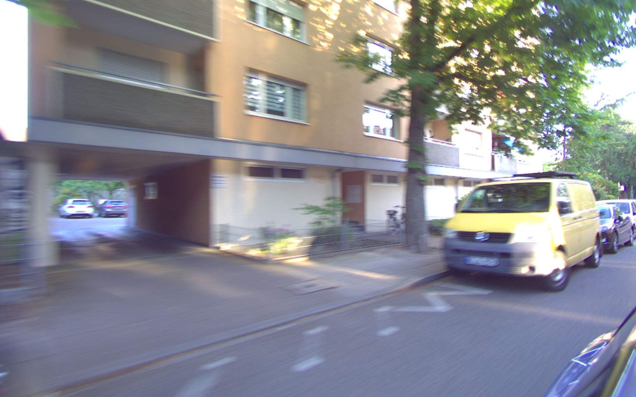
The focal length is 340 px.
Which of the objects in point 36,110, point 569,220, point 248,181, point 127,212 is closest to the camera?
point 569,220

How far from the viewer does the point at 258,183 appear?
10.5m

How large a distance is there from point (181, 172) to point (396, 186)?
890 cm

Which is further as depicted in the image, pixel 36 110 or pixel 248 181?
pixel 248 181

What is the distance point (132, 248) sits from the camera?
30.8 feet

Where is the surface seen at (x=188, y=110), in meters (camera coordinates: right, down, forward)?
(-3.36, -2.21, 8.67)

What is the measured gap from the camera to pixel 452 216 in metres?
6.84

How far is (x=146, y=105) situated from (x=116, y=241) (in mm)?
5341

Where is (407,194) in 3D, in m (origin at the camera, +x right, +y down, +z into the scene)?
(2.52, -0.09, 9.47)

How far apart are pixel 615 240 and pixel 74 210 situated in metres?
30.7

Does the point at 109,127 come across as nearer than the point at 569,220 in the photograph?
No

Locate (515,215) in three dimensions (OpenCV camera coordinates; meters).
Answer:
(3.42, 0.28, 5.89)

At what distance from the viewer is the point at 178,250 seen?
8883 mm

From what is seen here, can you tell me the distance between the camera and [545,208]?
5.90 meters

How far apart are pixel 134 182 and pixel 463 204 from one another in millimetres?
15899

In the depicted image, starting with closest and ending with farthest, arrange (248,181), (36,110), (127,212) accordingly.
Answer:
(36,110)
(248,181)
(127,212)

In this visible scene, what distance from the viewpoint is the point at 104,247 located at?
9625 mm

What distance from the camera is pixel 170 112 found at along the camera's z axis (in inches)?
330

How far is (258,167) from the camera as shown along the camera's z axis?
10.7m

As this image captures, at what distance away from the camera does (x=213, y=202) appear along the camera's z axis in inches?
376

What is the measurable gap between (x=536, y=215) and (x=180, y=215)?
1036cm

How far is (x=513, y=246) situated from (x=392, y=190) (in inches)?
371

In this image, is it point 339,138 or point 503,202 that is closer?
point 503,202
